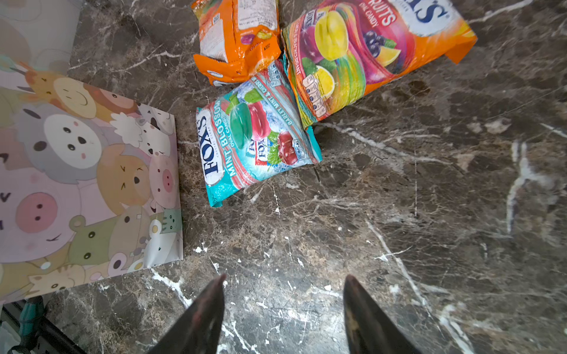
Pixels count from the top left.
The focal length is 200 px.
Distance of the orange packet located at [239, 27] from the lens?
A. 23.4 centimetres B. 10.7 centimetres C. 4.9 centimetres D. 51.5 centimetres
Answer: A
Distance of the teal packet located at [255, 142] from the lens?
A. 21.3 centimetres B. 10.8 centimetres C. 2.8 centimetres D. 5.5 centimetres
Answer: A
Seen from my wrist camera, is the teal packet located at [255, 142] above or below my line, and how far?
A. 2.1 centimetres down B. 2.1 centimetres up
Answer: B
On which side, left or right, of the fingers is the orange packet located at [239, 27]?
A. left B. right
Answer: A
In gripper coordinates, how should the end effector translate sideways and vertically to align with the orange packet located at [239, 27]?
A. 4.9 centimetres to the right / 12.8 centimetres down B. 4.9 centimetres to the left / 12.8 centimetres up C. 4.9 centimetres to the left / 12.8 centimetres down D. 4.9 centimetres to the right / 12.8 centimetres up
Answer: B
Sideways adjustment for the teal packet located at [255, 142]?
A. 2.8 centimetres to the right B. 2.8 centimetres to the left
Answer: B
